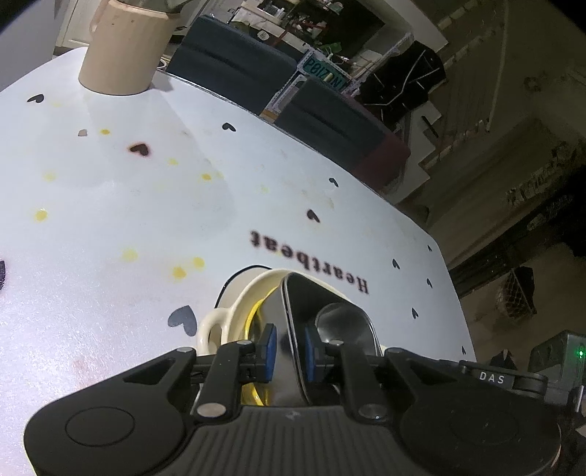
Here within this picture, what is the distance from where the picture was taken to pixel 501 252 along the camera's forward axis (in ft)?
6.88

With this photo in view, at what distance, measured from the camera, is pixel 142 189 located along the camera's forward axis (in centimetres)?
25.8

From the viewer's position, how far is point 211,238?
286 mm

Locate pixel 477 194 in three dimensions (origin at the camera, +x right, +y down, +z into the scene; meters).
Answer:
(1.936, -0.786, 2.355)

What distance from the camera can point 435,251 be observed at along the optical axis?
2.630ft

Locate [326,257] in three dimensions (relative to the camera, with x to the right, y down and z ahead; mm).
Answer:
(47, -15, 398)

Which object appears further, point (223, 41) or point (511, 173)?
point (511, 173)

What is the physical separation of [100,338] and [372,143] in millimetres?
1005

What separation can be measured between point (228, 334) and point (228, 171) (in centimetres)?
26.2

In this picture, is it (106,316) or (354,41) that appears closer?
(106,316)

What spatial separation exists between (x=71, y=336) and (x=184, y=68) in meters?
0.87

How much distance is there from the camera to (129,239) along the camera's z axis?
8.79 inches

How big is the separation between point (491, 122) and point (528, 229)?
1.00 metres

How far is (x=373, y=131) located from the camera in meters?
0.87

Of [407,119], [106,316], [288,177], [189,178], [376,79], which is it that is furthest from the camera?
[407,119]

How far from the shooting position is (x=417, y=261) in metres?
0.64

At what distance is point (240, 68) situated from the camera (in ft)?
2.21

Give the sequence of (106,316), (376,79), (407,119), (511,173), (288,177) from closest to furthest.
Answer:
(106,316) < (288,177) < (376,79) < (407,119) < (511,173)

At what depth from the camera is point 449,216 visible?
2.62 m

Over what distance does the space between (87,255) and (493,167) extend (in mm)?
3245

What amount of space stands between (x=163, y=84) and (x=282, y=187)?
1.019ft

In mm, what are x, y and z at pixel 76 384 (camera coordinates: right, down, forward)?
(-157, 84, 138)

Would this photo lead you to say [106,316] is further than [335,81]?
No
